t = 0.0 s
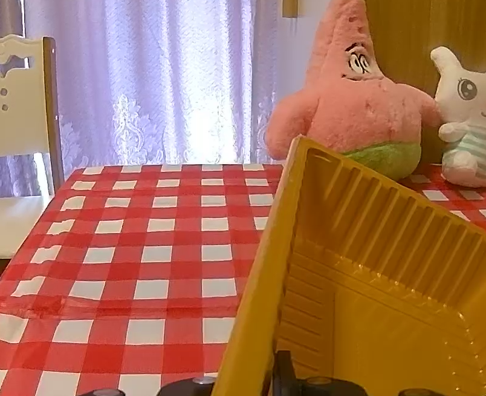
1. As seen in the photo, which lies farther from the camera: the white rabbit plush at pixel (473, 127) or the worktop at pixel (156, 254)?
It would be the white rabbit plush.
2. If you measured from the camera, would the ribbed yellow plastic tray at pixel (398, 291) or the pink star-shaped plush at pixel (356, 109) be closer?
The nearer one is the ribbed yellow plastic tray.
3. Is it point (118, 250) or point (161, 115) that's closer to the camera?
I'd say point (118, 250).
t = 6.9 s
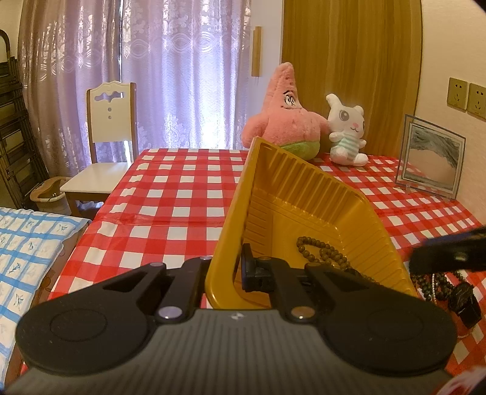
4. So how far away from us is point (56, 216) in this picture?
Estimated at 70.8 cm.
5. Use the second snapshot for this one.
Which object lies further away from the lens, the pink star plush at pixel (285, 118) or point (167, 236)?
The pink star plush at pixel (285, 118) is further.
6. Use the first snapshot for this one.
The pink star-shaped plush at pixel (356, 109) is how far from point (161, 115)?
About 105.4 cm, straight-line.
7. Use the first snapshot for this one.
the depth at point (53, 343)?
29.3 cm or so.
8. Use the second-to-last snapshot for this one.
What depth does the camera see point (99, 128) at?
143.4 cm, roughly.
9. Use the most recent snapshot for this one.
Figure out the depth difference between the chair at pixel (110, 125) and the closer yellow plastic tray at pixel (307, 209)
I'd say 90.2 cm.
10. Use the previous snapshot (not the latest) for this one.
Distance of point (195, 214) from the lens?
Its depth is about 48.0 cm.
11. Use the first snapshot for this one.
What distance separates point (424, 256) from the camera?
32.4 cm or so.
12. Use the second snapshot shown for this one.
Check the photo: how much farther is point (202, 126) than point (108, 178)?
Approximately 21.9 cm.
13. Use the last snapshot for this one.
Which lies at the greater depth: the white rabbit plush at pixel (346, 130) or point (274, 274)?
The white rabbit plush at pixel (346, 130), by depth.
